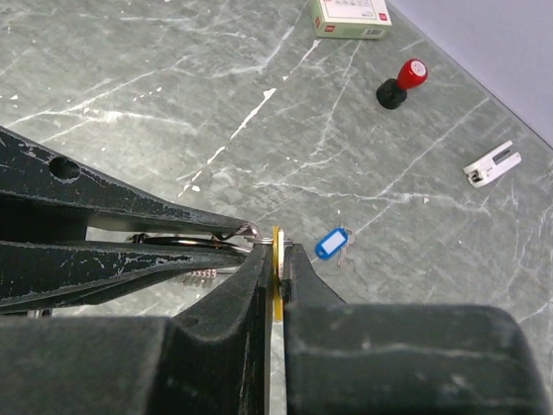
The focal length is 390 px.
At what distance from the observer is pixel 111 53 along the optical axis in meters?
0.458

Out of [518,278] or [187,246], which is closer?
[187,246]

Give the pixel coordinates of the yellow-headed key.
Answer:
(276, 264)

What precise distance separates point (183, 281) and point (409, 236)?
0.967 ft

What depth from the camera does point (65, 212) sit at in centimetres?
14.4

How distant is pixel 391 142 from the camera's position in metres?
0.547

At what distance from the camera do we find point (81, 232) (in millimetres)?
157

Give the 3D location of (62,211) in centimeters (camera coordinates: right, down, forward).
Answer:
(-7.6, 0.1, 14.2)

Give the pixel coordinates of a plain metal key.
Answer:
[201, 274]

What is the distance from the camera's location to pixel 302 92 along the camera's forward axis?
52.4 cm

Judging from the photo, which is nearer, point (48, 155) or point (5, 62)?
point (48, 155)

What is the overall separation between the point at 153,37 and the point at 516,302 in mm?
606

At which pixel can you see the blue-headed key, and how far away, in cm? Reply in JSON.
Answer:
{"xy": [330, 244], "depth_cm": 47.0}

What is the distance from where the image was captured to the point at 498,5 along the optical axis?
553 millimetres

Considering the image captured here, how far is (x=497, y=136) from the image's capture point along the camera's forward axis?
24.33 inches

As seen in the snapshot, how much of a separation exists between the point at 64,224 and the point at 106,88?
344 millimetres

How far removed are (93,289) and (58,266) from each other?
0.053ft

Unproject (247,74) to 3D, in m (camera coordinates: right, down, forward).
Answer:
(-0.037, -0.172, 0.505)

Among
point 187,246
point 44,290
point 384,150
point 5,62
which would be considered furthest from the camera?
point 384,150

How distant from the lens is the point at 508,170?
0.604 meters
